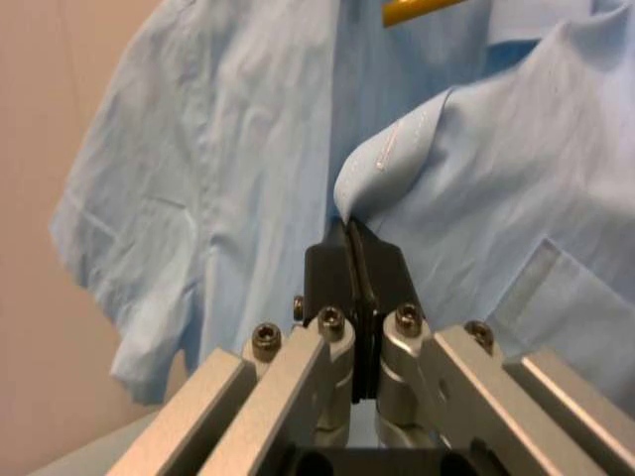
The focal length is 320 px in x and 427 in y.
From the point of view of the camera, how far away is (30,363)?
42.3 cm

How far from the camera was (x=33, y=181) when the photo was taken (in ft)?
1.391

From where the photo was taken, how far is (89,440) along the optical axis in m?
0.460

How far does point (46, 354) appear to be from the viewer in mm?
433

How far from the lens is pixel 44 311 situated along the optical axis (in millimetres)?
430

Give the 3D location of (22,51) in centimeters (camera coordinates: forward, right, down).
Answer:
(42.0, -38.3, -18.5)

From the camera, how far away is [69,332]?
450 millimetres

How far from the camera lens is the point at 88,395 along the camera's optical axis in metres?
0.464

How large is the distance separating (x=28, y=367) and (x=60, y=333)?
0.043m

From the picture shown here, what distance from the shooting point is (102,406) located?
0.475 metres

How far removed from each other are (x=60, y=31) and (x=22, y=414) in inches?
15.34

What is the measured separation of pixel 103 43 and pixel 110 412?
0.412 metres

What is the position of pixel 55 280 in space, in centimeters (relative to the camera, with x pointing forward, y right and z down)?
(43.7, -35.5, 4.1)

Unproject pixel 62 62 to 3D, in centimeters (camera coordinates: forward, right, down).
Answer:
(44.3, -35.1, -18.4)

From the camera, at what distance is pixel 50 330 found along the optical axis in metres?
0.435

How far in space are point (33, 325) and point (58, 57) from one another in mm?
276
